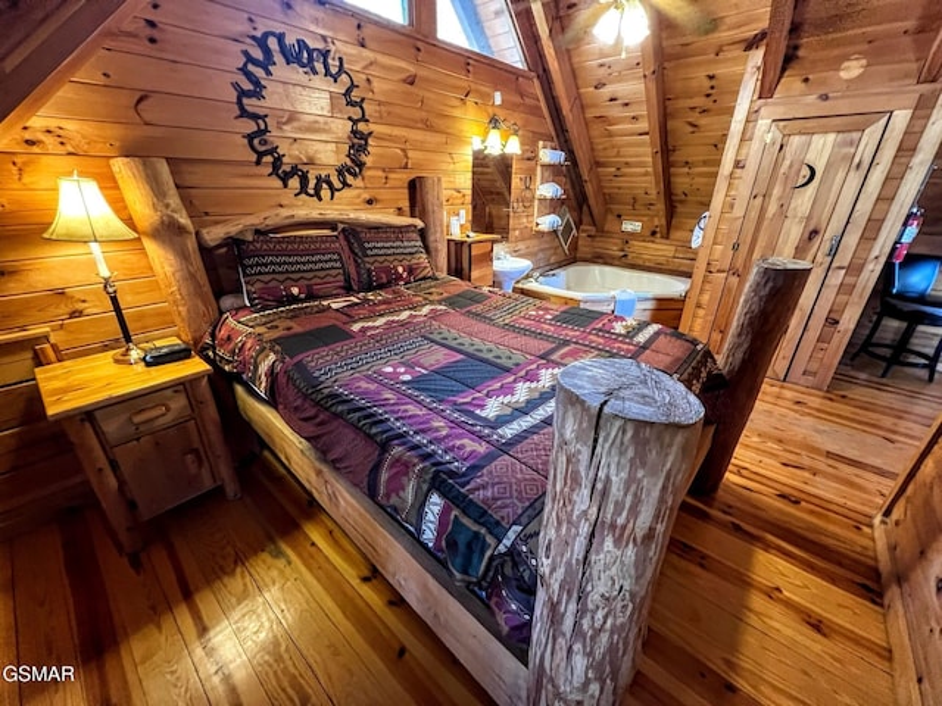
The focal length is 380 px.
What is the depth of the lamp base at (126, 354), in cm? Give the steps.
Edge pixels: (112, 354), (144, 354)
True size ≈ 13.0 cm
Apparent size = 144 - 112 = 32 px
Distance = focal length × true size / apparent size = 380 × 13.0 / 32 = 154.4 cm
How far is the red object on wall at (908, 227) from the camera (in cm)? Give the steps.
Edge pixels: (920, 207), (903, 244)
True size ≈ 25.6 cm
Apparent size = √((920 - 903)² + (244 - 207)²) = 41 px
Distance = focal length × true size / apparent size = 380 × 25.6 / 41 = 237.3 cm
